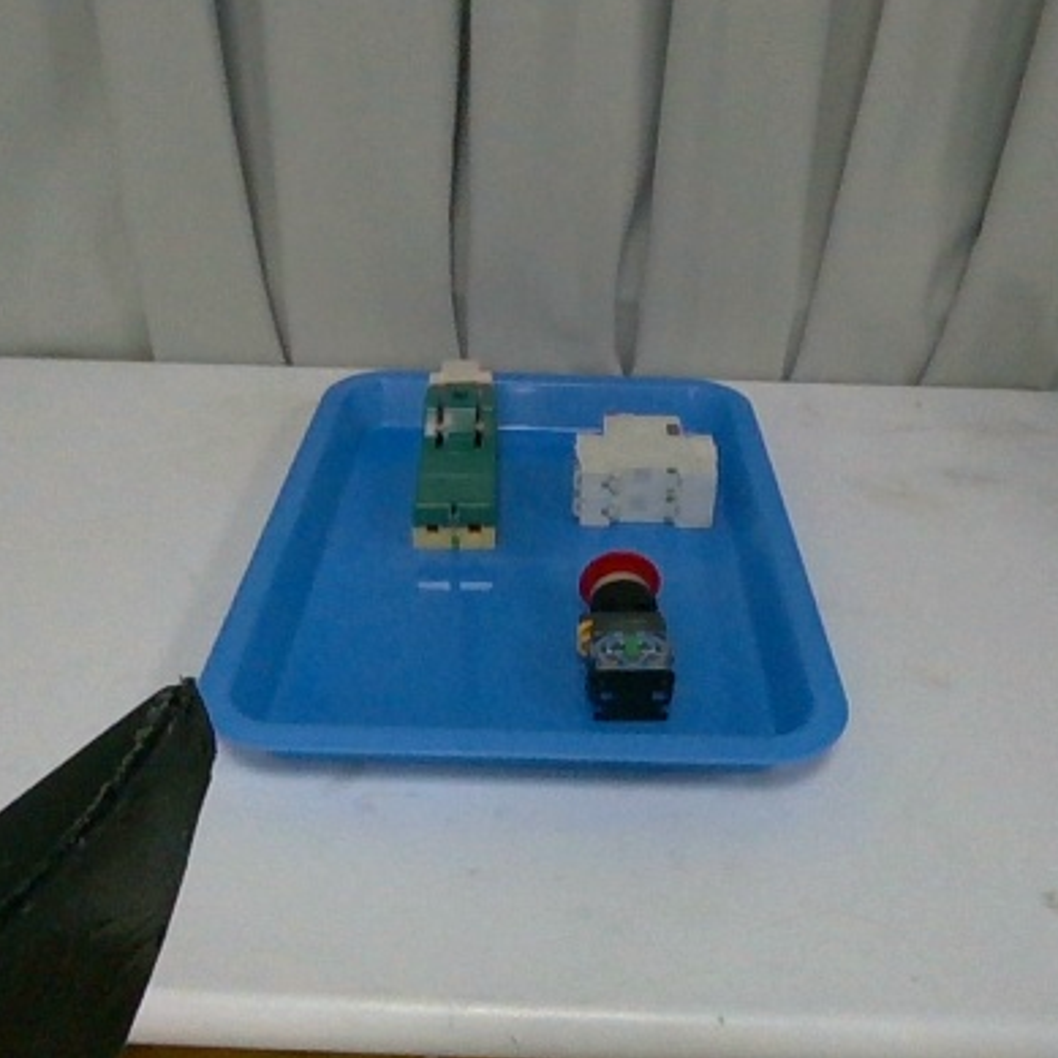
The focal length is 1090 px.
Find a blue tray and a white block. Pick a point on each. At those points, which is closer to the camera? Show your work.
Blue tray: pixel (376, 670), depth ≈ 49.3 cm
White block: pixel (643, 477), depth ≈ 58.0 cm
Depths: 49.3 < 58.0
Answer: blue tray
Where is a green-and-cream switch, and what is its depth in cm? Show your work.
Pixel: (458, 471)
Opposite edges: (420, 456), (496, 456)
Size in the image = 496 − 420 = 76 px
Physical size ≈ 4.1 cm
Depth = focal length × physical size ÷ size in the image = 1090 × 4.1 ÷ 76 = 58.8 cm
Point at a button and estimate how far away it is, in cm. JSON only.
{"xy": [624, 645], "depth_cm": 46.0}
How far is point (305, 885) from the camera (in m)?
0.394
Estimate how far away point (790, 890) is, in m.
0.396
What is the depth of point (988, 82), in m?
0.635
